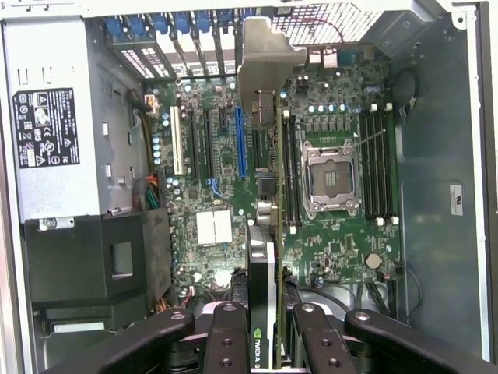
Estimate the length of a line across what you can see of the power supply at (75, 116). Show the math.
Real size ≈ 16.3 cm
Edge pixels: (67, 20), (85, 214)
Size in the image = √((85 − 67)² + (214 − 20)²) = 195 px
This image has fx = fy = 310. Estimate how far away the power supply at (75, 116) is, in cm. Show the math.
Distance from the camera = focal length × real size ÷ size in the image = 310 × 16.3 ÷ 195 = 25.9 cm
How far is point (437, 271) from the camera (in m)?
0.33
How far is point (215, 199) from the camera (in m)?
0.40
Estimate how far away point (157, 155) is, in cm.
39.5
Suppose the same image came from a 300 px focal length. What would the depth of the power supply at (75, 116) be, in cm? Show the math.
Distance from the camera = focal length × real size ÷ size in the image = 300 × 16.3 ÷ 195 = 25.1 cm
